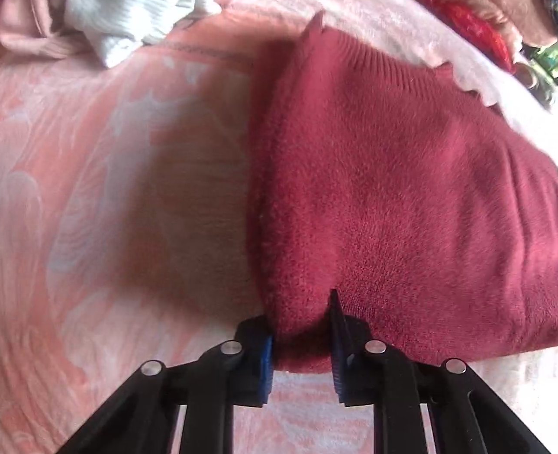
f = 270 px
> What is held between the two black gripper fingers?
The edge of a dark red knitted garment
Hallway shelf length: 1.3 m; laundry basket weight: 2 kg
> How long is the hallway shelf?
The hallway shelf is 1.3 m long.
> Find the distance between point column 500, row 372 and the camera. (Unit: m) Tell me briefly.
Depth: 0.144 m.
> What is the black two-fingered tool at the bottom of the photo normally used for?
Gripping and picking things up
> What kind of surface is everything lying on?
It is a pink and white patterned surface that looks like a cloth or sheet.
